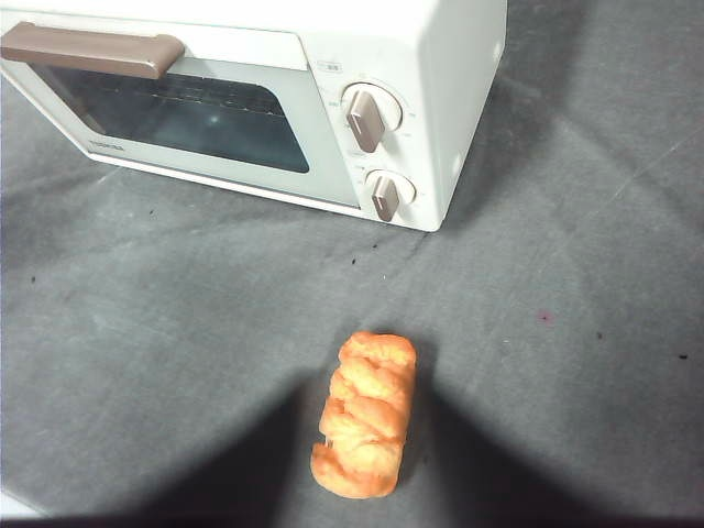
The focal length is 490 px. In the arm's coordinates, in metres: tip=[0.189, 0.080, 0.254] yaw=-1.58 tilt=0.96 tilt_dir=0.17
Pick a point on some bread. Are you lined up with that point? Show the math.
Bread: pixel (365, 414)
Spot straight below the gripper: (450, 503)
Error right in the image ≈ -0.045 m
Error up in the image ≈ 0.048 m
Image right, in the arm's axes = (cos(yaw), sin(yaw)) = (cos(-1.58), sin(-1.58)) = (-0.009, -1.000)
Image up, in the arm's axes = (-sin(yaw), cos(yaw)) = (1.000, -0.009)
Move = error right × image right + error up × image up = -0.045 × (-0.009, -1.000) + 0.048 × (1.000, -0.009) = (0.048, 0.045) m
New position = tip + move = (0.189, 0.080) + (0.048, 0.045) = (0.237, 0.125) m
Distance to move = √(0.048² + 0.045²) = 0.066 m
Lined up (within 0.02 m)? 0.066 ≥ 0.02, so no
